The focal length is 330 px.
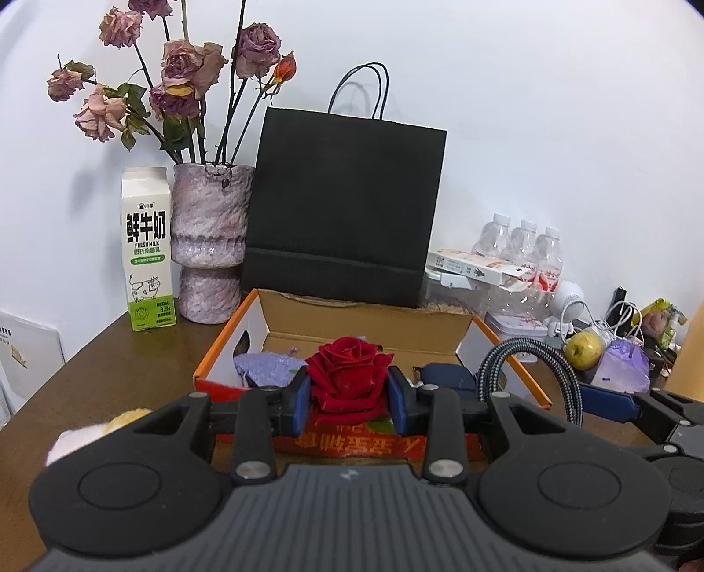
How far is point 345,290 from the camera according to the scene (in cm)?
45.9

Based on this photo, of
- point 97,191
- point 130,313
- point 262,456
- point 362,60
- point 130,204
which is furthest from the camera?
point 97,191

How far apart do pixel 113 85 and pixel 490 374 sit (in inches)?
29.60

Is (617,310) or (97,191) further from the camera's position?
(617,310)

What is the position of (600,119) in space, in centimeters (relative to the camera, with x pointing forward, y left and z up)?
(47.3, -53.4, 37.0)

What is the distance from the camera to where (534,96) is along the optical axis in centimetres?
46.6

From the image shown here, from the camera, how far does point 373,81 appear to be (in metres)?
0.465

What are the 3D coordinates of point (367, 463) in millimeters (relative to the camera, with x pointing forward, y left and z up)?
(269, -16, -154)

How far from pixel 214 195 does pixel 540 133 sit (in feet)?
1.891

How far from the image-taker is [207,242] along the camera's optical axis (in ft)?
1.372

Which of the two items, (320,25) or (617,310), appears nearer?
(320,25)

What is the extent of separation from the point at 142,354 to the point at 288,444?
24.4cm

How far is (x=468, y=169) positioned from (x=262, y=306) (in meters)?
0.411

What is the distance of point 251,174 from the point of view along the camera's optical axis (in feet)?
1.388

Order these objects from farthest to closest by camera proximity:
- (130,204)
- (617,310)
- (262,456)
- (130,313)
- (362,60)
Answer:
(617,310)
(362,60)
(130,313)
(130,204)
(262,456)

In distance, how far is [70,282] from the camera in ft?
1.793

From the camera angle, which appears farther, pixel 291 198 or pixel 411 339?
pixel 411 339

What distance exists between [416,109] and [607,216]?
0.483 m

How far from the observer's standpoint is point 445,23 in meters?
0.420

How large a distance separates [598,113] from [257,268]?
74.5 centimetres

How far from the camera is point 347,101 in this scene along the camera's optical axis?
476 millimetres

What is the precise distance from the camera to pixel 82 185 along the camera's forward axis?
1.579 ft

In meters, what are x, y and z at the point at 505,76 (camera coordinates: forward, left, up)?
(0.456, -0.285, 0.397)
